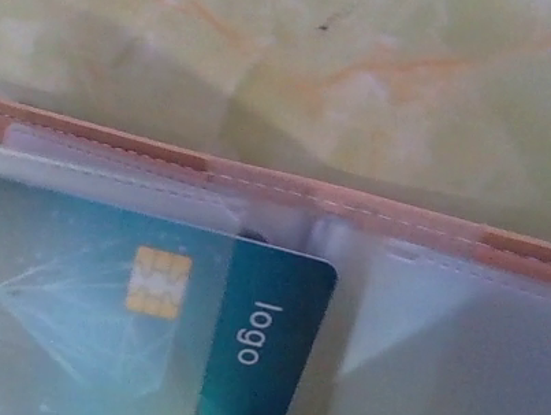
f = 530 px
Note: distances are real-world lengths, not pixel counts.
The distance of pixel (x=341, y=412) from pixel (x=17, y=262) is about 5.9 centimetres.
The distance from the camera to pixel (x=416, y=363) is 8.4 centimetres.
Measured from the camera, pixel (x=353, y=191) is 9.0 centimetres away.
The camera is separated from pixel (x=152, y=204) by 8.1 centimetres.
